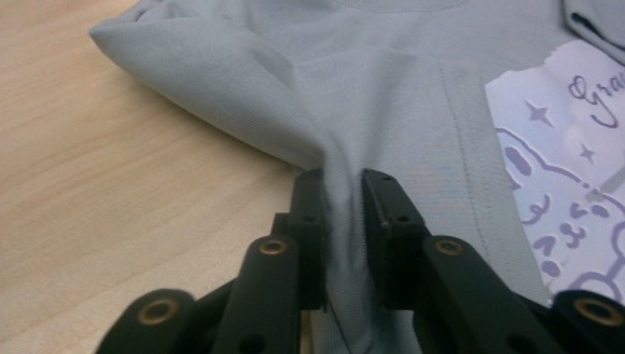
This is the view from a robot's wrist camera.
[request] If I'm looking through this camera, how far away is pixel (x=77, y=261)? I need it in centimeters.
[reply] around 9.6 centimeters
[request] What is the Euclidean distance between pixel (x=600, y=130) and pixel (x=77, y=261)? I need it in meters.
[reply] around 0.213 meters
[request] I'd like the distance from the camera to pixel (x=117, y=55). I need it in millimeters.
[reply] around 94 millimeters
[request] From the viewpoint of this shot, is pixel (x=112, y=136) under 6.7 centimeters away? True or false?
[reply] false
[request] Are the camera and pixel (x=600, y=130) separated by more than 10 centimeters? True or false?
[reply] true
